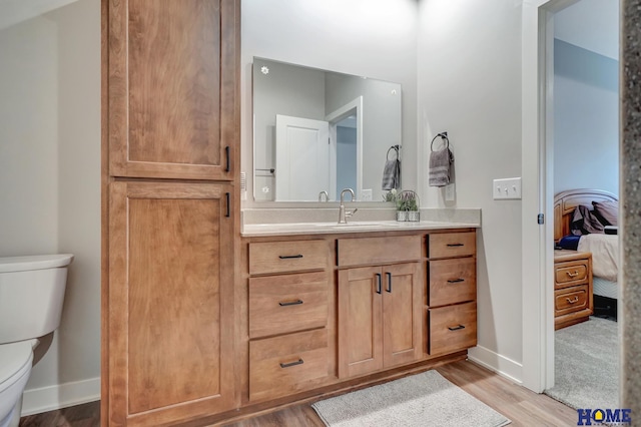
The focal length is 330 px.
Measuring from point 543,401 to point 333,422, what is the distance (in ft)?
3.48

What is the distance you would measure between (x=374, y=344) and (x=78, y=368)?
4.98 feet

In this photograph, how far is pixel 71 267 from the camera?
168 cm

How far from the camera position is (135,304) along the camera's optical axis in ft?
4.37

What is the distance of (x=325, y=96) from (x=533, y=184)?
138 centimetres

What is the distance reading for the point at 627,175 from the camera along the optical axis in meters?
0.26

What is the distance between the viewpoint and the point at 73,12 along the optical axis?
1675mm

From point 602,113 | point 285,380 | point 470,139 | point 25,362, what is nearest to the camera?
point 25,362

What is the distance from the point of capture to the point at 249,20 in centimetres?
208

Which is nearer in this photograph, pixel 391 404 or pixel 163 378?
pixel 163 378

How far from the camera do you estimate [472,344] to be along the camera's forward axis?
80.9 inches

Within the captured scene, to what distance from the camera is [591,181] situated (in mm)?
3818

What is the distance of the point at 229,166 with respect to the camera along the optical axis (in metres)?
1.46

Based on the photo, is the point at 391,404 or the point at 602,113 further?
the point at 602,113

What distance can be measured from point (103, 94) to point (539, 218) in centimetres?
208

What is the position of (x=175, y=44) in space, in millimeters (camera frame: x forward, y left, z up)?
(1384, 603, 703)

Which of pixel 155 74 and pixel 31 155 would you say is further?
pixel 31 155

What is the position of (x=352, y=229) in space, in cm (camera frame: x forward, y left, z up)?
(174, -16, -8)

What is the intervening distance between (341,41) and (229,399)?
2273mm

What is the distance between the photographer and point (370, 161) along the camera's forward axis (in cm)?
246

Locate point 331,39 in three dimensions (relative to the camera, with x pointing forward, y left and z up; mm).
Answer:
(2305, -73, 1206)

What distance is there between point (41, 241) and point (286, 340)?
4.25 feet

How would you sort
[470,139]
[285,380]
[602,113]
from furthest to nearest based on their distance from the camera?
[602,113]
[470,139]
[285,380]
